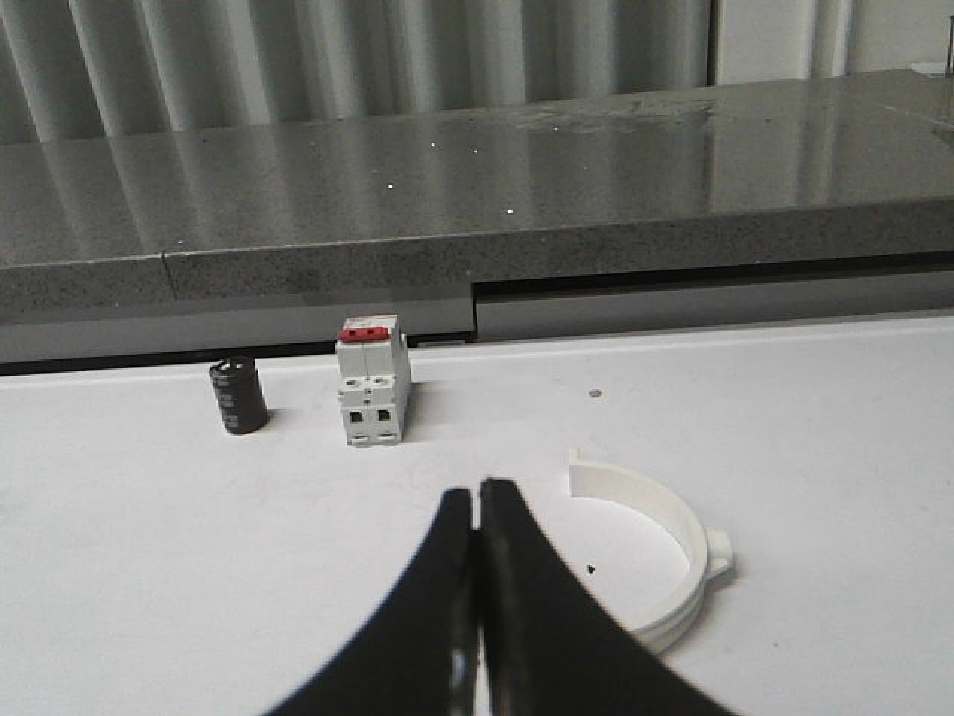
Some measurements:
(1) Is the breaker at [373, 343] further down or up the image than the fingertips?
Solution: In the image, the breaker at [373, 343] appears further up.
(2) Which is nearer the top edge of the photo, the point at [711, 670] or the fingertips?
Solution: The fingertips are closer to the top edge than the point at [711, 670].
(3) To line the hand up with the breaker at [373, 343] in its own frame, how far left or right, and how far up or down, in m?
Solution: The alignment correction needed for the breaker at [373, 343] in the gripper's own frame is 0.068 m left and 0.094 m down.
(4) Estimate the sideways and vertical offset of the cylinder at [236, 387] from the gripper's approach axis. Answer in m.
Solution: Move the gripper 0.163 m left and 0.130 m down.
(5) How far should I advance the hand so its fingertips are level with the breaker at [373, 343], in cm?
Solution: Approx. 33.5 cm.
